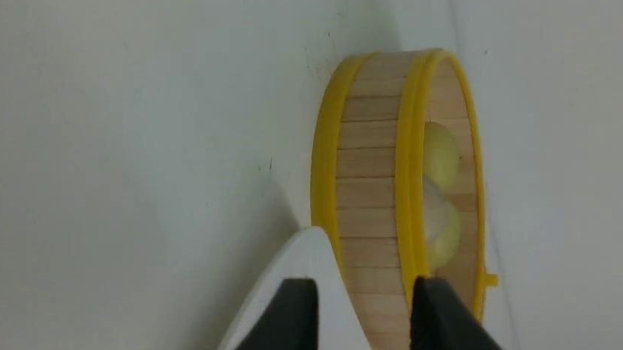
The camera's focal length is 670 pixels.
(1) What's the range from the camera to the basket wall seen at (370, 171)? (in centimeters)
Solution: ~39.5 centimeters.
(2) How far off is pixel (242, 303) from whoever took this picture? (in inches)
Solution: ~12.8 inches.
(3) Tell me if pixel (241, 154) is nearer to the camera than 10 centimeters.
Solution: Nope.
